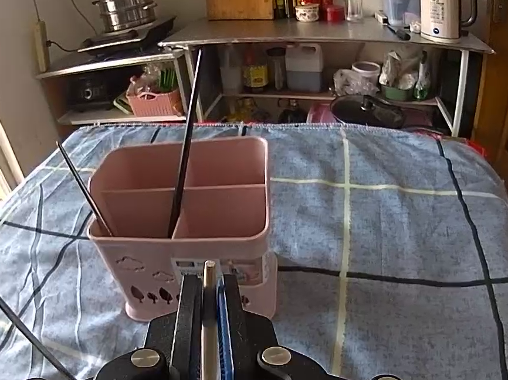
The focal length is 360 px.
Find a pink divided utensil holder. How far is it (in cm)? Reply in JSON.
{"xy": [185, 225], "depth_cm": 30.1}
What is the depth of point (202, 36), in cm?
125.9
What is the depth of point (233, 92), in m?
1.594
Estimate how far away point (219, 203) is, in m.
0.292
